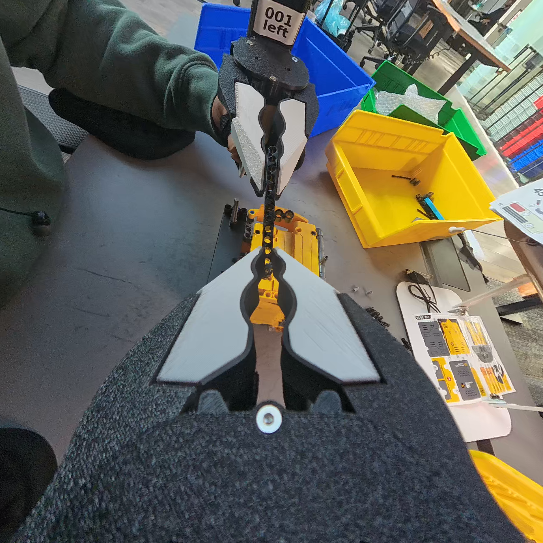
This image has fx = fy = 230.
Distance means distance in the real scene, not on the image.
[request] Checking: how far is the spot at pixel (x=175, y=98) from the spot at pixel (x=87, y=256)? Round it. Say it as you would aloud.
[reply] twenty centimetres
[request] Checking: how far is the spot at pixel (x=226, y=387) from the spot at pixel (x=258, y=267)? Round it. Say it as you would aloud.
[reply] six centimetres
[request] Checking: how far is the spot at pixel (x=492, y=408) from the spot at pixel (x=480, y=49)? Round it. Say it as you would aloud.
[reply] three hundred forty-one centimetres
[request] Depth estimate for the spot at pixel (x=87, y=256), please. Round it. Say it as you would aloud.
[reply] twenty-three centimetres
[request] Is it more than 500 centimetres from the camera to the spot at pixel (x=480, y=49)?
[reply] no
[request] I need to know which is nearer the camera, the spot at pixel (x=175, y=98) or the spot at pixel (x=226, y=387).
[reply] the spot at pixel (x=226, y=387)
